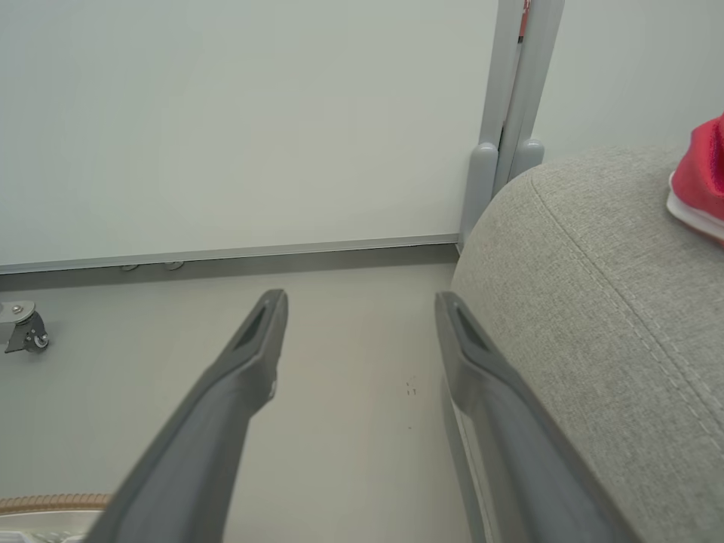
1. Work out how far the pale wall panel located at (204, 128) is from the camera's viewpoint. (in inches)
19.8 inches
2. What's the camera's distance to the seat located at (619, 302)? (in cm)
18.6 centimeters
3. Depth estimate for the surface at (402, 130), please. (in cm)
52.4 centimeters
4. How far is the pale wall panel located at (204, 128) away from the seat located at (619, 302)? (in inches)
20.3 inches
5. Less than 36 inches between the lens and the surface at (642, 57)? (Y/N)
Y
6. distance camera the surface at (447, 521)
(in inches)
15.4 inches
